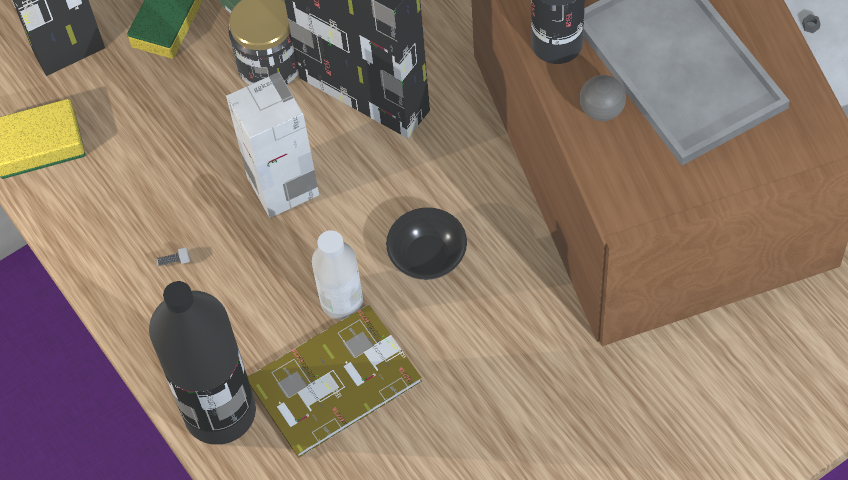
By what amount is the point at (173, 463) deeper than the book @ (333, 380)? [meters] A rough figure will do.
Approx. 0.7 m.

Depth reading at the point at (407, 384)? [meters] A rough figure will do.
Approx. 2.3 m.

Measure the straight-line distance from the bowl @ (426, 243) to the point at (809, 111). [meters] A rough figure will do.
Approx. 0.5 m.

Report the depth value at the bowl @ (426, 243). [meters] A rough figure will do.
Approx. 2.4 m.

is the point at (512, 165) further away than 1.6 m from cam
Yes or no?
Yes.

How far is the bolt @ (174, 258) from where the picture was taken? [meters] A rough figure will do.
Approx. 2.4 m.

